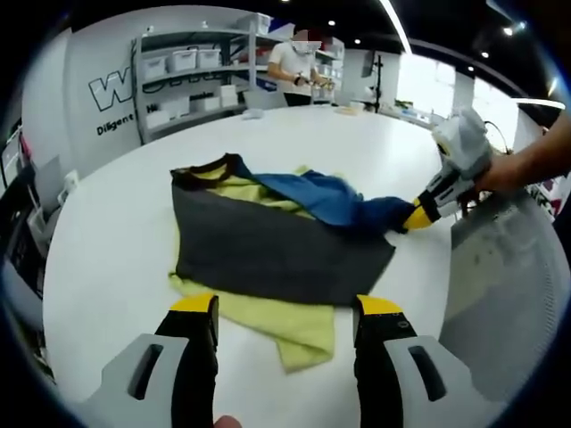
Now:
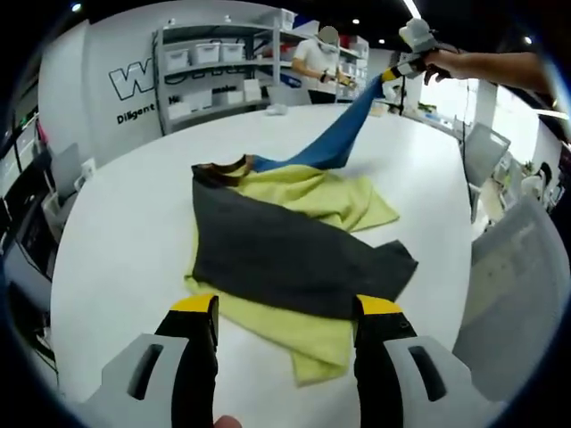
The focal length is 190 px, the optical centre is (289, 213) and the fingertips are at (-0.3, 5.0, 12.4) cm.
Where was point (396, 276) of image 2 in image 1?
[374, 261]
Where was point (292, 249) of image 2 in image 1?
[270, 242]
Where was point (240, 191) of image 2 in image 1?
[218, 192]
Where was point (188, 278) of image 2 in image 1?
[172, 276]
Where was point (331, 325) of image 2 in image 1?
[314, 311]
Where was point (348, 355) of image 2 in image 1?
[333, 340]
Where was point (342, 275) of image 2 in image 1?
[321, 264]
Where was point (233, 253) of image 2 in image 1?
[214, 250]
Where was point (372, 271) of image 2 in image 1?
[350, 257]
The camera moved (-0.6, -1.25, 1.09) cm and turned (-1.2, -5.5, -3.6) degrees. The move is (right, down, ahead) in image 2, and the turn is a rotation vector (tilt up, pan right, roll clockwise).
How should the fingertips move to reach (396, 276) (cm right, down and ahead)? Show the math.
Match in image 1: (374, 261)
Lens distortion: too large to triangulate
Depth ≈ 19.3 cm
Right of the camera ≈ 12.9 cm
Down from the camera ≈ 7.5 cm
Offset = (right, down, depth) − fingertips = (12.9, 7.5, 19.3) − (-0.3, 5.0, 12.4) = (13.2, 2.5, 6.9) cm
Between the fingers? no
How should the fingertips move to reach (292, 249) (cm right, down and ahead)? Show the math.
Match in image 1: (270, 242)
Lens distortion: small
With the camera's turn undone = (270, 242) rotated by (1.2, 5.5, 3.6) degrees = (287, 237)
Shift in y = 237 − 249 = -12 px
Pixels from centre = 237 − 213 = 24 px
Depth = (focal length × move down − pixels from centre × move ahead) / shift = (190 × (-1.25) − 24 × 1.09) / (-12) = (-237.5 − 26.16) / (-12) = -263.66 / (-12) = 22.0 cm
Right of the camera = (x − centre x) × depth / focal length = (292 − 289) × 22.0 / 190 = 0.3 cm
Down from the camera = (y − centre y) × depth / focal length = (249 − 213) × 22.0 / 190 = 4.2 cm
Offset = (right, down, depth) − fingertips = (0.3, 4.2, 22.0) − (-0.3, 5.0, 12.4) = (0.6, -0.8, 9.6) cm
Between the fingers? no
